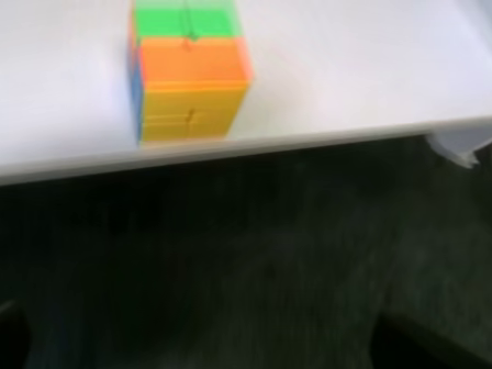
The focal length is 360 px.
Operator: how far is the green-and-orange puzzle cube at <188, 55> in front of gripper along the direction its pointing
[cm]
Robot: 10.8 centimeters
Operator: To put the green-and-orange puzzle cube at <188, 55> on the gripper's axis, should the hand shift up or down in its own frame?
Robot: Up
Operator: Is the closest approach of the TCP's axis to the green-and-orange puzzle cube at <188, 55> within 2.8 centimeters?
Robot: No
